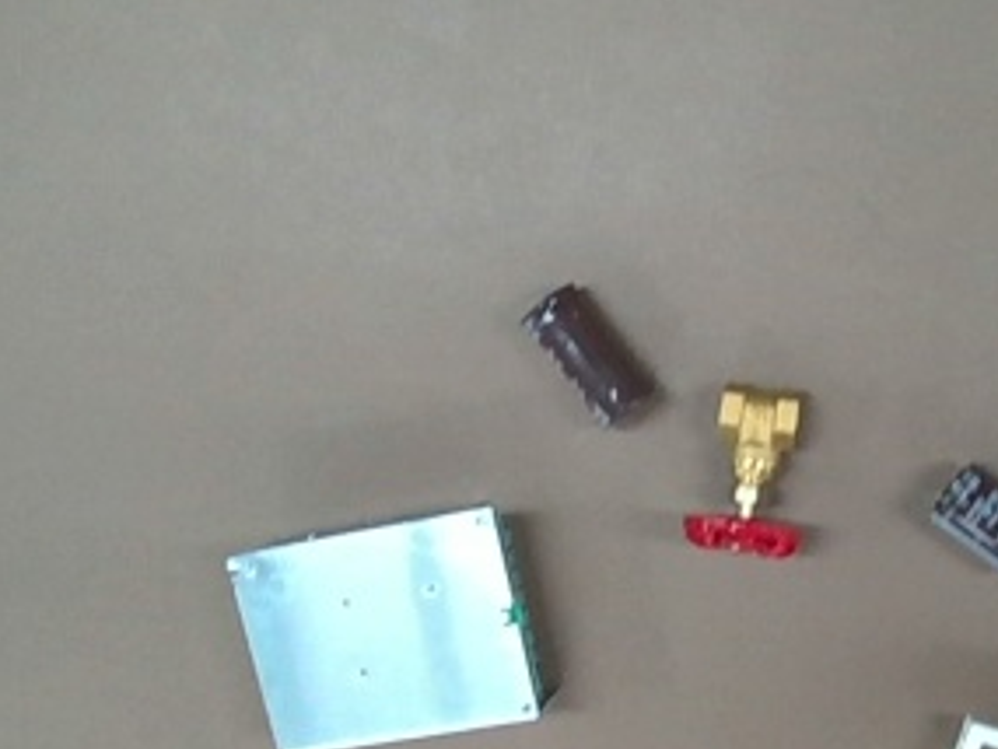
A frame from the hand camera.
quick one: does the dark brown cylindrical capacitor move right or left to get to the metal plate @ [386, 631]?
A. right
B. left

B

To be placed on the dark brown cylindrical capacitor, does the metal plate @ [386, 631] have to go down or up in the frame?
A. down
B. up

B

Is the gripper opening of 33 cm too narrow to fit around the metal plate @ [386, 631]?
A. No
B. Yes

A

